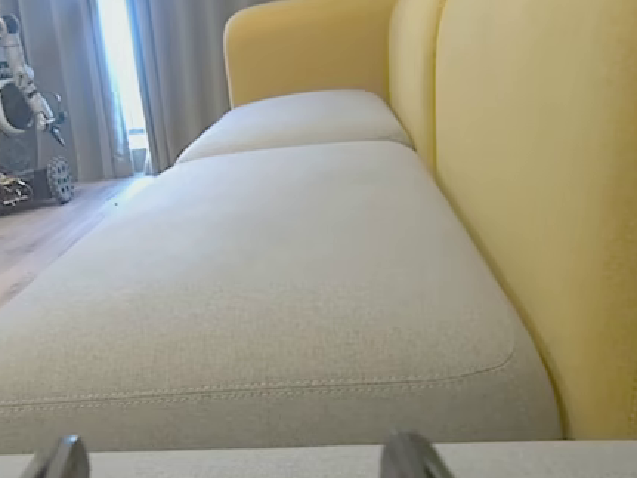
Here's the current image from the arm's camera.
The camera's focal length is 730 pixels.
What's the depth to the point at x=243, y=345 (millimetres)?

606 millimetres

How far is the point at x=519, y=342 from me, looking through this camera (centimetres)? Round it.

62 centimetres

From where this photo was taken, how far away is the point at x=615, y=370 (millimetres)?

537 millimetres

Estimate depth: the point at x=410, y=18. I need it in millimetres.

2024 millimetres

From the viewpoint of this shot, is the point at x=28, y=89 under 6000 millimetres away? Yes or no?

Yes

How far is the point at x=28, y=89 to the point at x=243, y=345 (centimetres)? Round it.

316 centimetres

